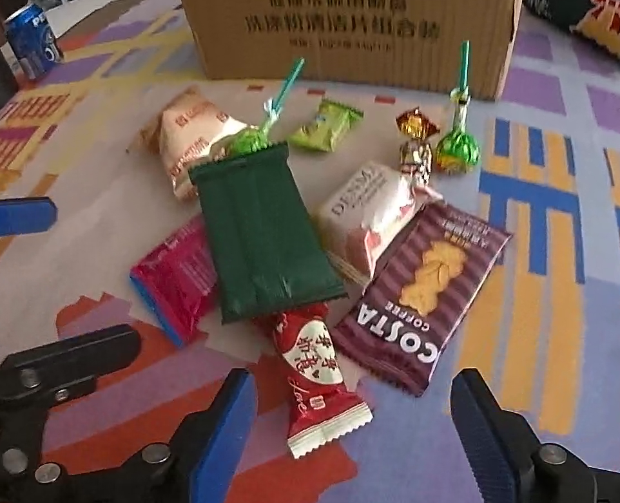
### Which of these two is further from the camera: point (500,234), point (104,123)?
A) point (104,123) B) point (500,234)
A)

### Which of these two is further from the camera: point (359,18), point (169,96)?
A) point (359,18) B) point (169,96)
B)

### Which of these two is further from the camera: point (318,29), point (148,14)?
A) point (148,14) B) point (318,29)
A)

### Depth estimate for point (615,17), please.
A) 145mm B) 226mm C) 93mm
B)

### How far is point (148,14) to point (500,234)?
A) 55mm B) 120mm C) 564mm D) 260mm
C)

### For the log: distance between point (104,123) and point (318,29)?
A) 352mm B) 1122mm C) 197mm D) 628mm
C)

